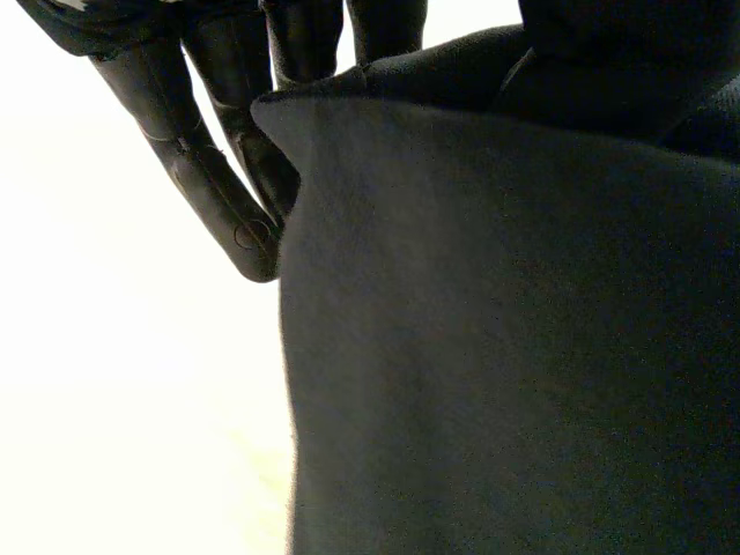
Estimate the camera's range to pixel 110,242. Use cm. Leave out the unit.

39.8

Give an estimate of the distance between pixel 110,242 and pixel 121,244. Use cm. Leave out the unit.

0.9

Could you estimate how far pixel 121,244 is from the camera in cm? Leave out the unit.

40.1

